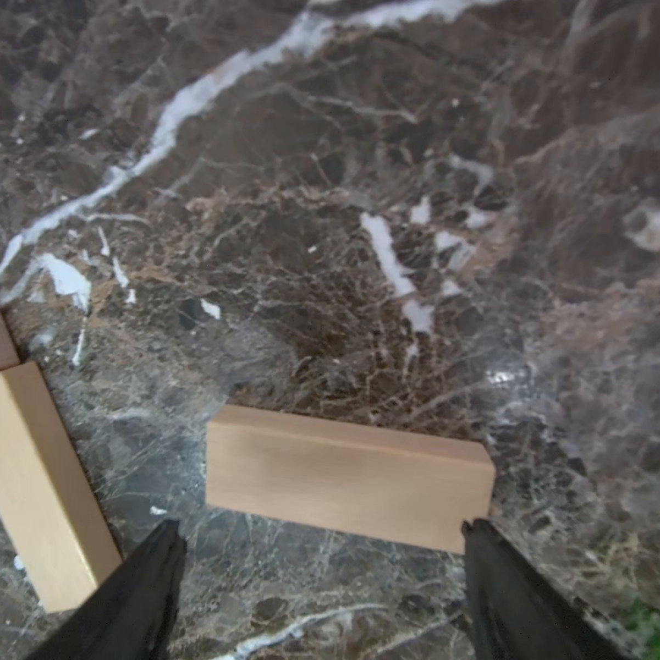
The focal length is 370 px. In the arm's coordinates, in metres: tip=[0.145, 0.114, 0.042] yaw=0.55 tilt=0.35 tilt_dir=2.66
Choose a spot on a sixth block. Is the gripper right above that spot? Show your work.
Sixth block: at (348, 485)
Where the gripper would land: (336, 492)
Gap right in the image ≈ 0.004 m
Gap up in the image ≈ 0.002 m
Image right, in the arm's axes = (cos(yaw), sin(yaw)) = (cos(0.55), sin(0.55)) = (0.853, 0.523)
Image up, in the arm's axes = (-sin(yaw), cos(yaw)) = (-0.523, 0.853)
Move = gap right × image right + gap up × image up = 0.004 × (0.853, 0.523) + 0.002 × (-0.523, 0.853) = (0.002, 0.004) m
Target = tip + move = (0.145, 0.114) + (0.002, 0.004) = (0.147, 0.118) m
Length of the move = √(0.002² + 0.004²) = 0.004 m
Lined up (within 0.02 m)? 0.004 < 0.02, so yes
